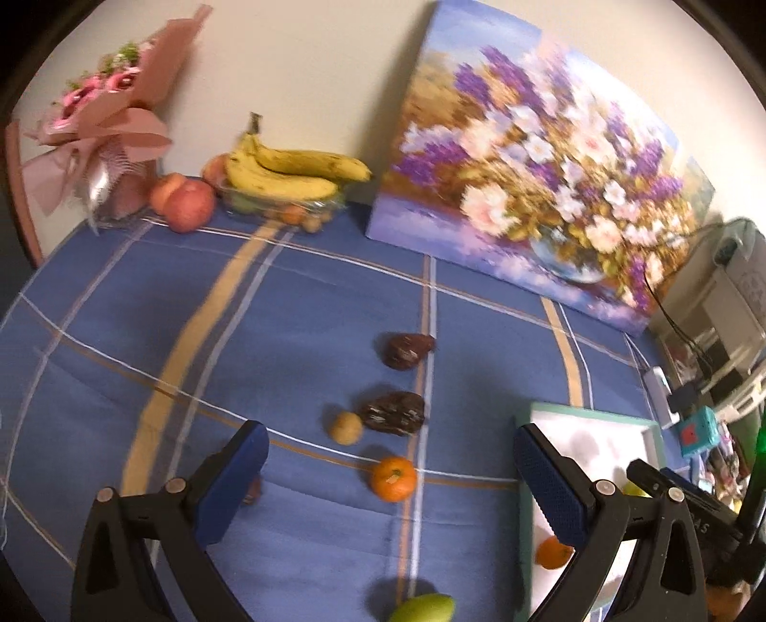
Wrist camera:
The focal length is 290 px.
1. Check whether the width of the small yellow fruit is under 6.8 cm.
yep
2. how far is it the flower painting seen at (540, 200) to the small yellow fruit seen at (347, 427)
Reply in plain English.
The 3D distance between the flower painting and the small yellow fruit comes to 38.1 cm.
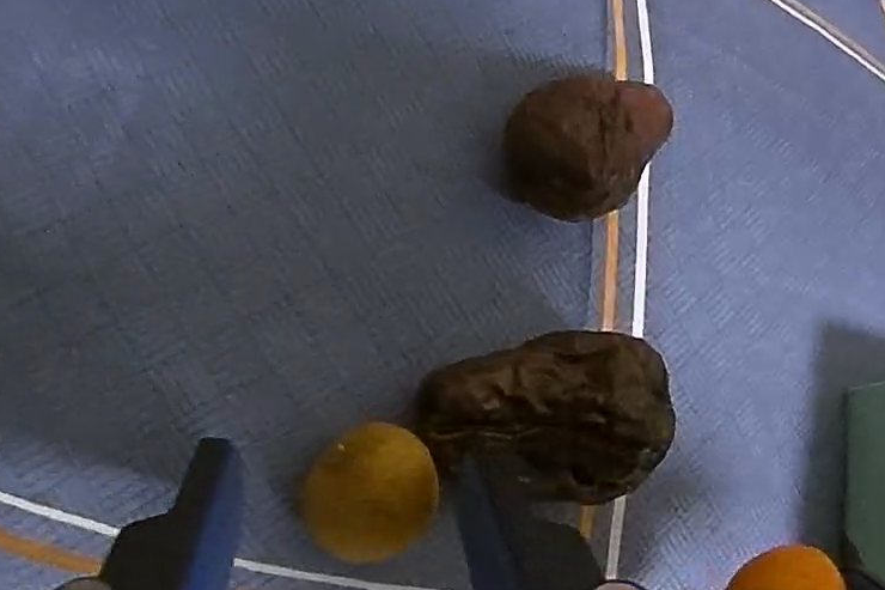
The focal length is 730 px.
3. how far is it the small yellow fruit seen at (368, 491) to the wrinkled dark date seen at (553, 412)
Reply in plain English.
The 3D distance between the small yellow fruit and the wrinkled dark date comes to 4.0 cm.
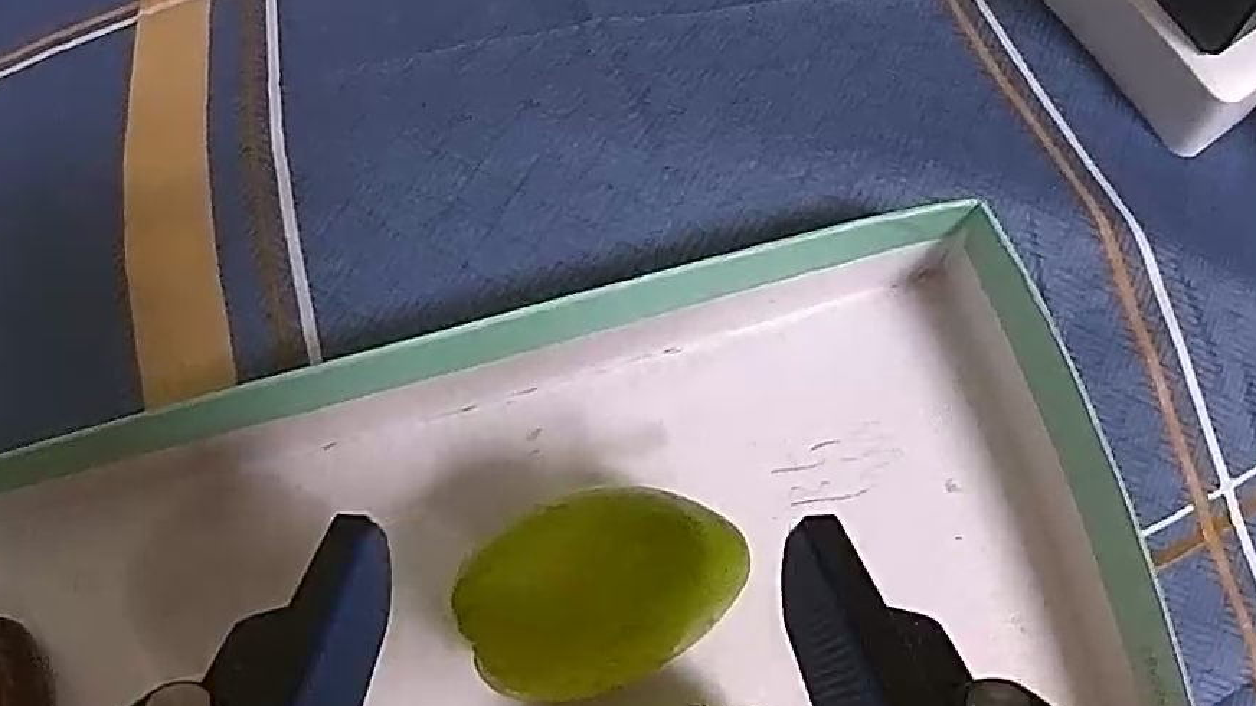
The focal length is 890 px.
4. how far is it the tray seen at (1019, 300) to the counter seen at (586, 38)
Reply in plain English.
The 3D distance between the tray and the counter comes to 12.9 cm.
